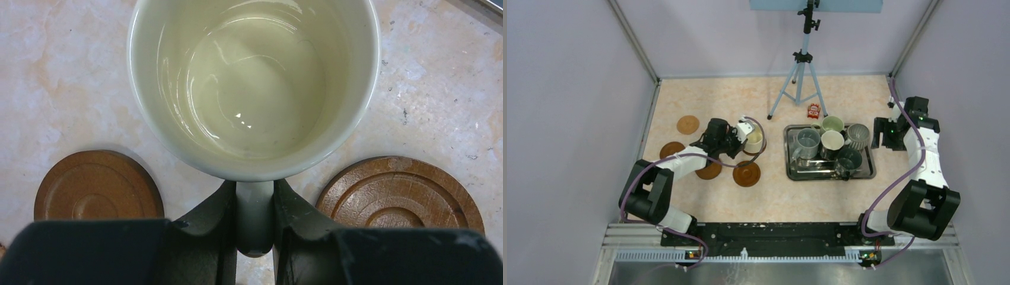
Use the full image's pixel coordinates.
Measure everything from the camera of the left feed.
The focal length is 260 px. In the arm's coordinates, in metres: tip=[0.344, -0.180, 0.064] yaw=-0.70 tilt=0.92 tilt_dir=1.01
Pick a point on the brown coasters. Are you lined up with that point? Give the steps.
Brown coasters: at (98, 185)
Spot straight below the gripper: (255, 175)
Error right in the image ≈ -0.133 m
Error up in the image ≈ -0.013 m
Image right, in the arm's axes = (cos(yaw), sin(yaw)) = (cos(-0.70), sin(-0.70)) = (0.765, -0.644)
Image up, in the arm's axes = (-sin(yaw), cos(yaw)) = (0.644, 0.765)
Move = error right × image right + error up × image up = -0.133 × (0.765, -0.644) + (-0.013) × (0.644, 0.765) = (-0.110, 0.076) m
Target = tip + move = (0.344, -0.180) + (-0.110, 0.076) = (0.234, -0.104) m
Distance to move = √((-0.110)² + 0.076²) = 0.134 m
Lined up (within 0.02 m)? 0.134 ≥ 0.02, so no
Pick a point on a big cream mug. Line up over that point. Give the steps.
Big cream mug: at (255, 83)
Spot straight below the gripper: (255, 175)
Error right in the image ≈ 0.005 m
Error up in the image ≈ 0.046 m
Image right, in the arm's axes = (cos(yaw), sin(yaw)) = (cos(-0.70), sin(-0.70)) = (0.765, -0.644)
Image up, in the arm's axes = (-sin(yaw), cos(yaw)) = (0.644, 0.765)
Move = error right × image right + error up × image up = 0.005 × (0.765, -0.644) + 0.046 × (0.644, 0.765) = (0.033, 0.032) m
Target = tip + move = (0.344, -0.180) + (0.033, 0.032) = (0.377, -0.148) m
Distance to move = √(0.033² + 0.032²) = 0.046 m
Already lined up (within 0.02 m)? 0.046 ≥ 0.02, so no
